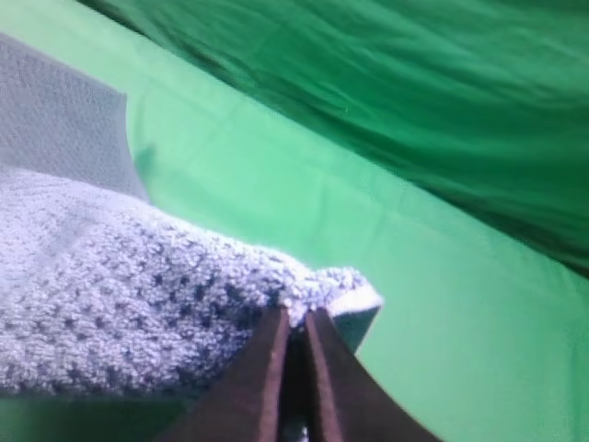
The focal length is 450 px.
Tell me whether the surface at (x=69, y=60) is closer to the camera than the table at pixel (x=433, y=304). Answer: no
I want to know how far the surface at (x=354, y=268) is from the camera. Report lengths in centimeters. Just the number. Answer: 48.6
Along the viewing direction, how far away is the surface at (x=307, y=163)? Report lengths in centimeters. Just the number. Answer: 54.5
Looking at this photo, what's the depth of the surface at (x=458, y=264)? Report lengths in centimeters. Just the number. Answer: 50.3
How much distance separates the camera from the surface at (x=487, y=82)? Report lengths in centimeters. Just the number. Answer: 43.0
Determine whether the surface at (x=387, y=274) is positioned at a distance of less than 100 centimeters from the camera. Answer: yes
